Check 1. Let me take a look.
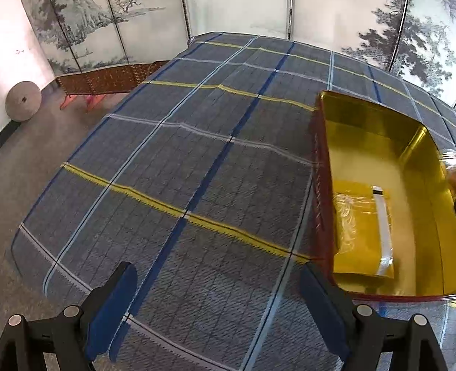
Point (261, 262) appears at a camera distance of 18 cm.
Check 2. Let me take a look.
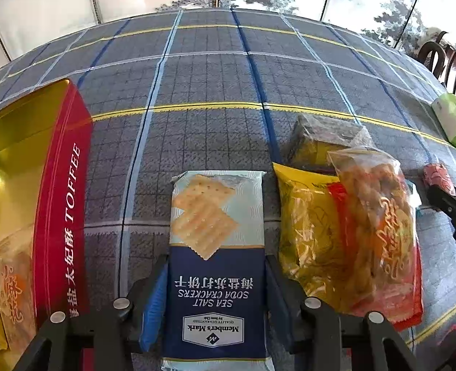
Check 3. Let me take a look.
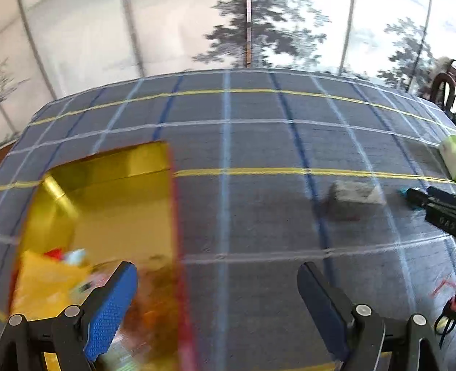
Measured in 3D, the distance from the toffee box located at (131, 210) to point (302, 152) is 23 cm.
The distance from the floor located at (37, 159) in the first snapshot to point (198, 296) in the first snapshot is 183 cm.
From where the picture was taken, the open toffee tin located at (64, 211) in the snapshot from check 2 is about 10 cm away.
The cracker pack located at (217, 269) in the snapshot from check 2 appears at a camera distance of 10 cm.
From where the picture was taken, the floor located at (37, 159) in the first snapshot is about 126 cm away.
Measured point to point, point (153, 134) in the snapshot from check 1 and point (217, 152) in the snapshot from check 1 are 9 cm apart.
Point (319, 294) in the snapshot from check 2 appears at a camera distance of 11 cm.
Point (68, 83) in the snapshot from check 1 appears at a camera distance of 145 cm.
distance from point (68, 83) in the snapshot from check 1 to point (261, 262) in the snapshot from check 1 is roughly 214 cm
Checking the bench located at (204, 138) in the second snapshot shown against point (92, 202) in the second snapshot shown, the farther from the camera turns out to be the bench located at (204, 138) in the second snapshot shown.
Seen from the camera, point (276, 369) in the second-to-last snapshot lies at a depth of 9 cm.
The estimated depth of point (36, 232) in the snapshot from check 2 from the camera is 7 cm.
